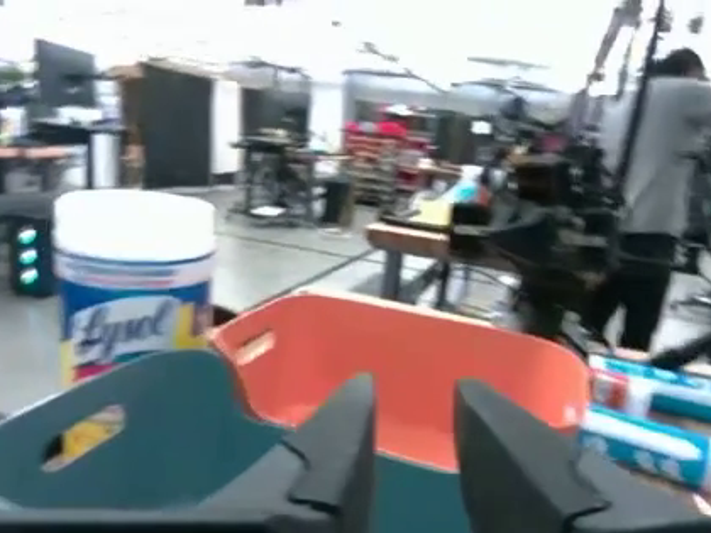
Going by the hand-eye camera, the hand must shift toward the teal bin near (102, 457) down.
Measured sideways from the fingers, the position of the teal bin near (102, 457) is 17.8 cm left.
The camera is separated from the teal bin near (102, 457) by 33.2 cm.
